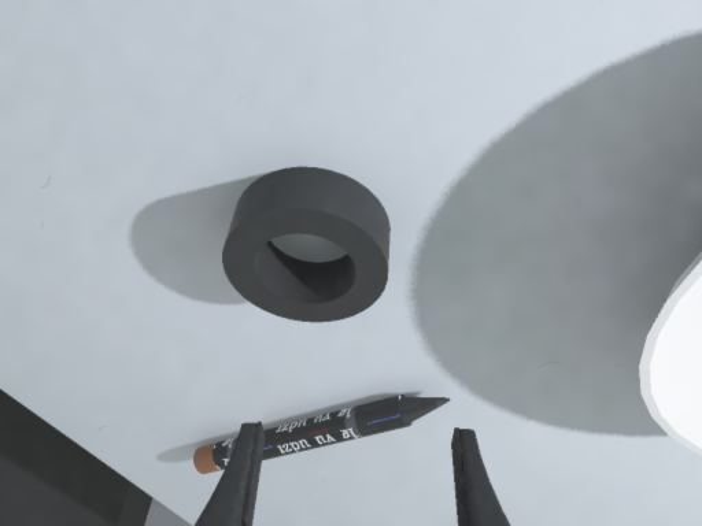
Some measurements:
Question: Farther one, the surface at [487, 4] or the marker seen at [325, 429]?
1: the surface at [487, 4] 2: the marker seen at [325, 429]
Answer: 2

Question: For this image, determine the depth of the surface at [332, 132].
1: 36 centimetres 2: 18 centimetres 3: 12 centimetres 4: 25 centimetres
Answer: 2

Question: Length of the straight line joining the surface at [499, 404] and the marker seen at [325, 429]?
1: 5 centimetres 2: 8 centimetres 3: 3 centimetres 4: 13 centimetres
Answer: 2

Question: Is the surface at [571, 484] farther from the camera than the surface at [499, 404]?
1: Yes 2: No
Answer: 1

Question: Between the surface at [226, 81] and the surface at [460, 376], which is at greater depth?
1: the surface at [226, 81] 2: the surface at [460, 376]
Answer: 2

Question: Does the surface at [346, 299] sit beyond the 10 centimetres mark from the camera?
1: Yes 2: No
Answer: 1

